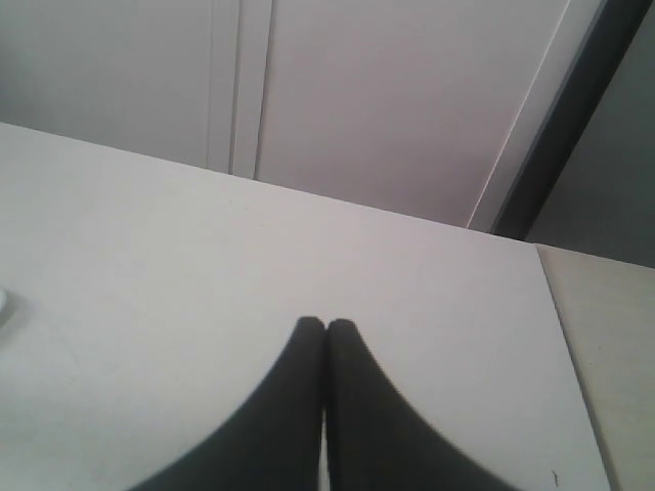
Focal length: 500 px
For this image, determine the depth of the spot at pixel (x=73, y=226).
61 centimetres
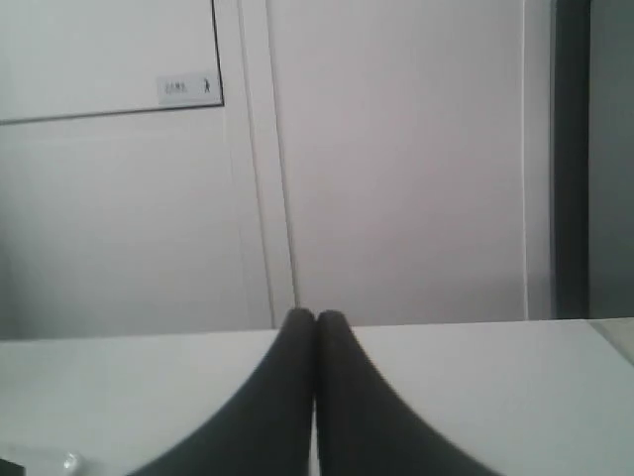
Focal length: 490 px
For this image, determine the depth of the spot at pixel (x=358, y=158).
107 centimetres
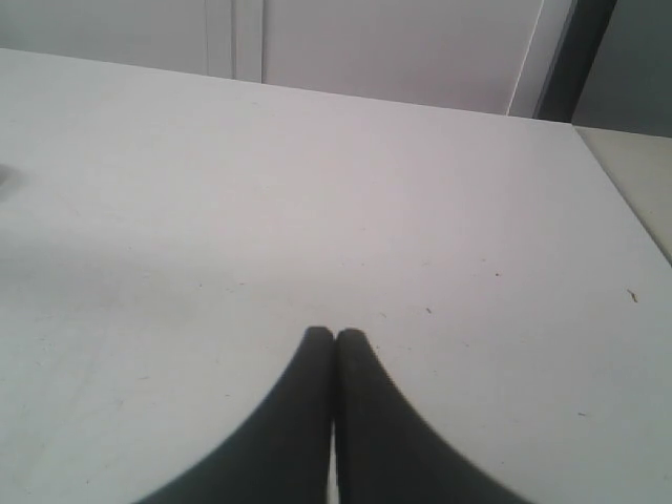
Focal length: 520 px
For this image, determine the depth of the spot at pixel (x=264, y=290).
38 centimetres
